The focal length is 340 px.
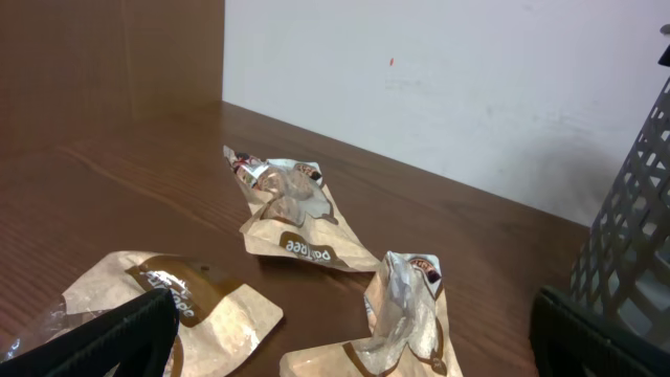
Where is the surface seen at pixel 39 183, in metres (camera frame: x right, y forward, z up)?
(-0.352, 0.397, 0.007)

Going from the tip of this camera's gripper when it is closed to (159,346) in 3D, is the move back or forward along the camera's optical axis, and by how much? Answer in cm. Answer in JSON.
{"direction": "back", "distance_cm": 2.4}

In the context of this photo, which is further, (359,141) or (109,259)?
(359,141)

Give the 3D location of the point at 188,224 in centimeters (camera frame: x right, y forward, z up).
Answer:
(-16.7, 38.1, -4.0)

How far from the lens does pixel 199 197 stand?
1.408 feet

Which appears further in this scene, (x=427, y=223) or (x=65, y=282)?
(x=427, y=223)

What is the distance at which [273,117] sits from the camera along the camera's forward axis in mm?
722

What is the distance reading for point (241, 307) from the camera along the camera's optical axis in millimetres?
269

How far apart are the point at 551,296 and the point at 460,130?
1.770 ft

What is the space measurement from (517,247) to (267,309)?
35.5cm

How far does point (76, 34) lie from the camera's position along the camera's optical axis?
0.47m

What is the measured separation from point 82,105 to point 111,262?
0.36 metres

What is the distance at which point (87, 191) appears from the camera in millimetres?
401

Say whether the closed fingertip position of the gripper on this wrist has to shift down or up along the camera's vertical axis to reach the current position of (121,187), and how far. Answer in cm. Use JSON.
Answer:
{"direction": "up", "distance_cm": 3.5}

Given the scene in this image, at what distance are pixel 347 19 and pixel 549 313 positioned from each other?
0.60 meters

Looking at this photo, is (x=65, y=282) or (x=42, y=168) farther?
(x=42, y=168)

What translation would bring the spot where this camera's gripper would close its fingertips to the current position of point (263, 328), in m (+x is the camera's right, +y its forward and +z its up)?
(-0.057, 0.168, -0.074)

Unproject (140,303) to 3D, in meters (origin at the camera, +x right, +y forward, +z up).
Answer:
(-0.042, 0.072, -0.024)

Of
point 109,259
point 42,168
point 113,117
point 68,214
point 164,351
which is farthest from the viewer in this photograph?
point 113,117

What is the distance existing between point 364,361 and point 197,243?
0.22m

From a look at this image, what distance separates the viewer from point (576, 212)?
553mm

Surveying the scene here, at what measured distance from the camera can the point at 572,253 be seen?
47.3cm

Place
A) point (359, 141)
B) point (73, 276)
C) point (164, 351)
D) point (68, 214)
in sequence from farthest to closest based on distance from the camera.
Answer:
point (359, 141) → point (68, 214) → point (73, 276) → point (164, 351)

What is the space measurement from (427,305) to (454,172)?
361 mm

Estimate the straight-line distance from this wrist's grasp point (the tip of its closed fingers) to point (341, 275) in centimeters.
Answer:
26.6

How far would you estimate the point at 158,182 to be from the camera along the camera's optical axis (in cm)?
44.1

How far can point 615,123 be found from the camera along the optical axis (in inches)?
19.23
